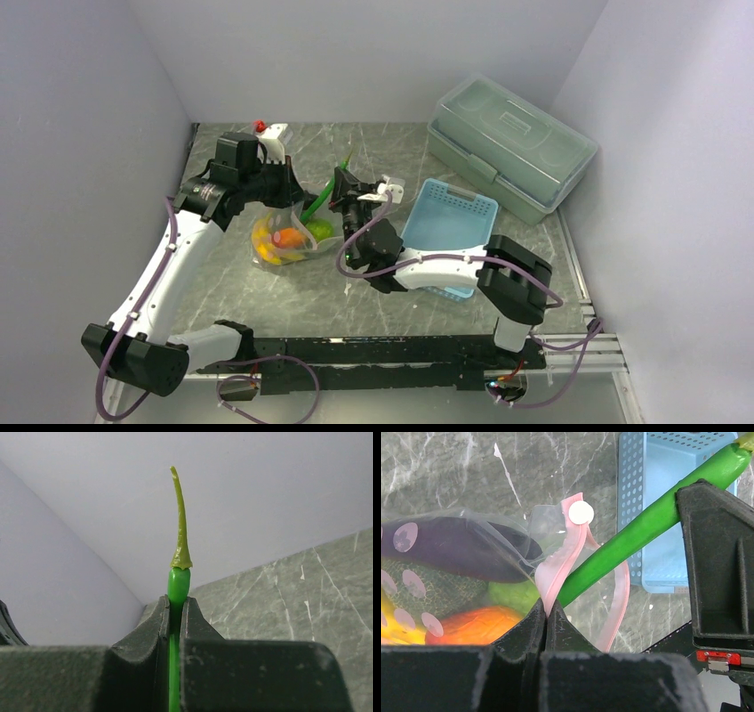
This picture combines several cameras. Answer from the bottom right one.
depth of the point at (712, 596): 14.0 centimetres
the zipper seen at (565, 557) camera distance: 14.8 centimetres
the point at (650, 529) camera range: 13.6 centimetres
dist the zipper seen at (565, 557) to the point at (712, 596): 8.4 centimetres
camera depth of the point at (681, 516): 12.7 centimetres
sensor-to-point at (673, 539) distance: 51.4 centimetres
the point at (615, 457) range from camera: 46.1 centimetres
